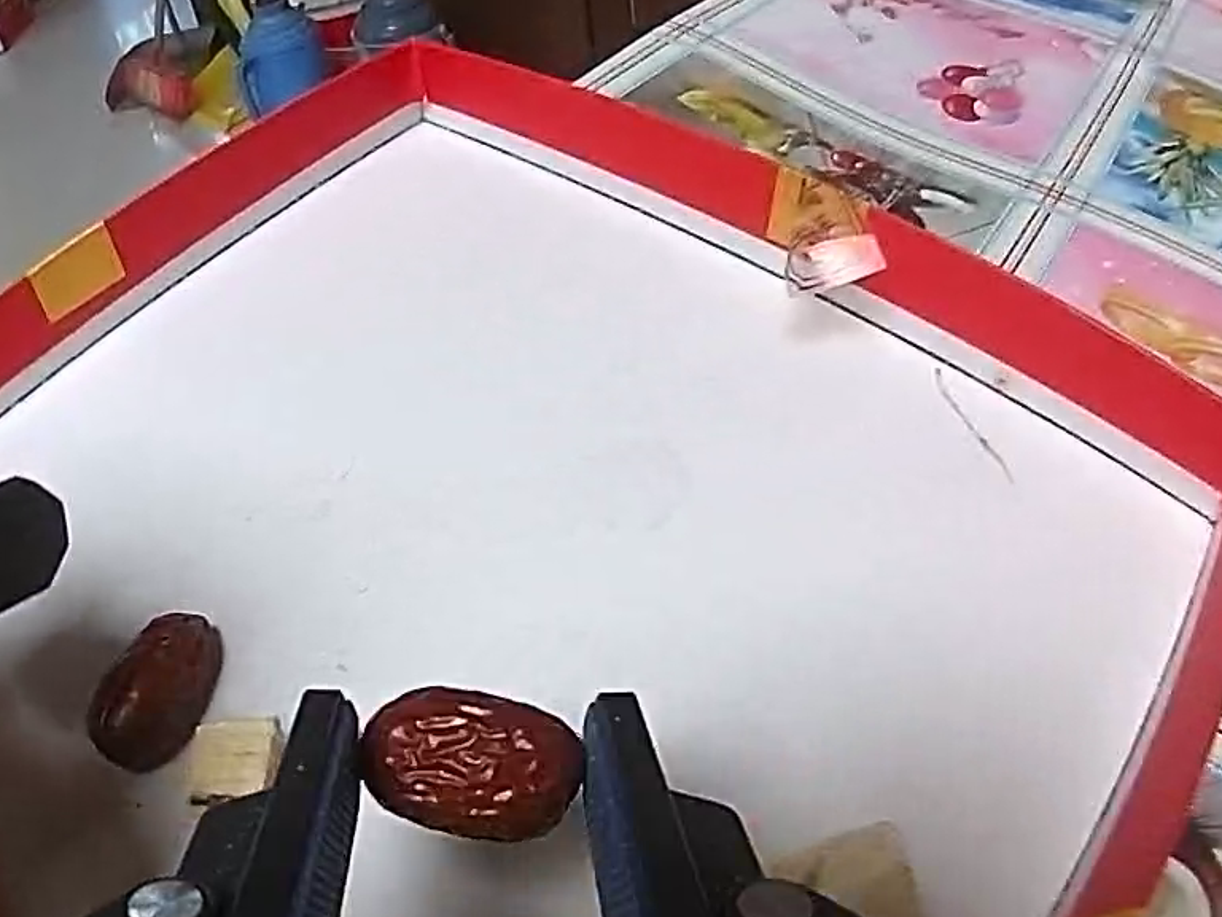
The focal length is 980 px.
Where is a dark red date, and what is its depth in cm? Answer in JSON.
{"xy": [476, 764], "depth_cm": 11.4}
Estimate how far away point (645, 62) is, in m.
0.308
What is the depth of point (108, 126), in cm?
205.5
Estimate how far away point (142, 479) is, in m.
0.211
